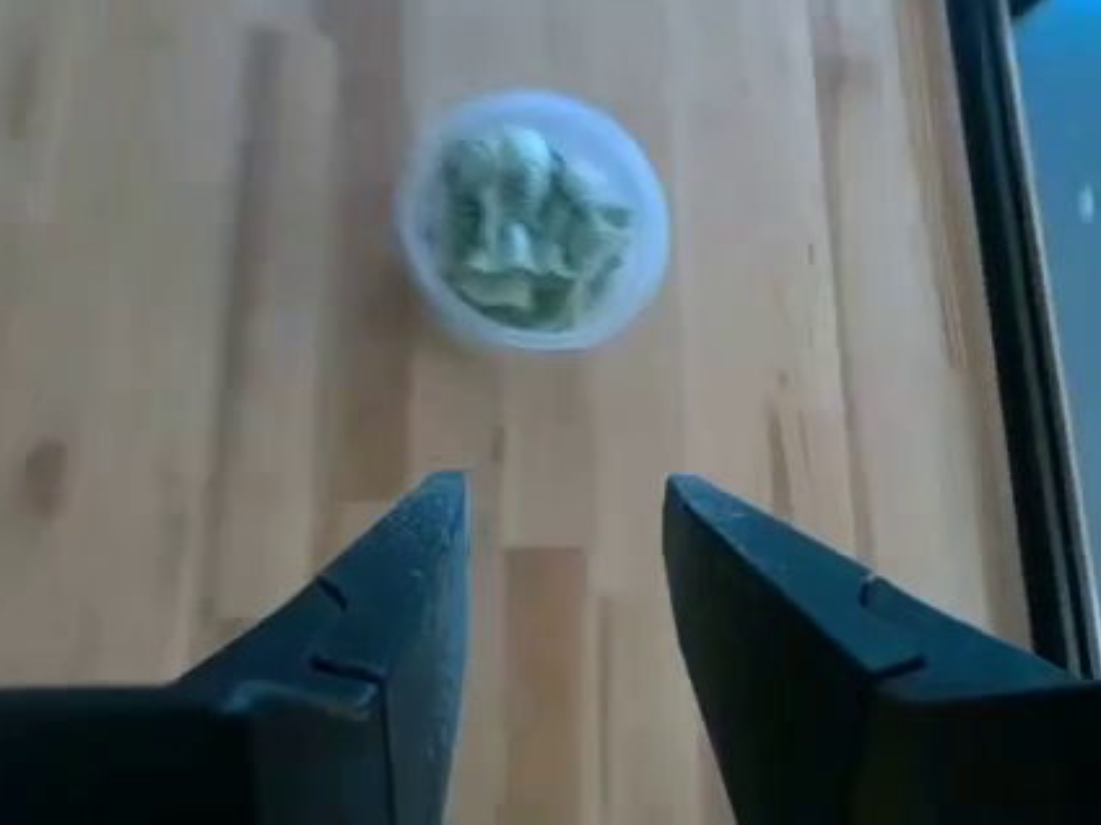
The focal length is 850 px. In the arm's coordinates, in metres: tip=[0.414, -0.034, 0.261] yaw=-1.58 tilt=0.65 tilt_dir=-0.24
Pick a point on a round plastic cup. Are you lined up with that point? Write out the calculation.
Round plastic cup: pixel (582, 133)
Where the gripper would land if it went straight down: (405, 567)
Offset right in the picture ≈ 0.059 m
Offset up in the picture ≈ 0.169 m
Picture right, in the arm's axes = (cos(yaw), sin(yaw)) = (cos(-1.58), sin(-1.58)) = (-0.009, -1.000)
Picture up, in the arm's axes = (-sin(yaw), cos(yaw)) = (1.000, -0.009)
Move = offset right × picture right + offset up × picture up = 0.059 × (-0.009, -1.000) + 0.169 × (1.000, -0.009) = (0.168, -0.061) m
New position = tip + move = (0.414, -0.034) + (0.168, -0.061) = (0.582, -0.095) m
Distance to move = √(0.168² + (-0.061)²) = 0.179 m
Lined up (within 0.02 m)? 0.179 ≥ 0.02, so no
